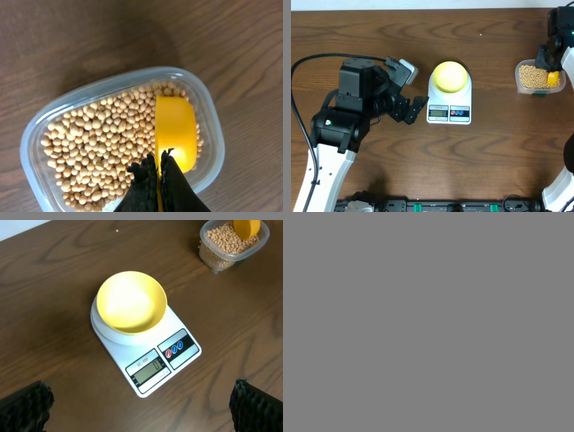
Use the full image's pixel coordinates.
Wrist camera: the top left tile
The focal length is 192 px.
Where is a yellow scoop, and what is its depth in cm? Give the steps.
Position in the image: (175, 132)
Edge pixels: (155, 134), (197, 134)
Span in pixels = 197 - 155 = 42 px
True span ≈ 3.0 cm
Depth = focal length × true span / span in pixels = 192 × 3.0 / 42 = 13.7 cm
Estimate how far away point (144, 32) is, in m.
0.22
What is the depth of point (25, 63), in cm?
20.3
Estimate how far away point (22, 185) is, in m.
0.21
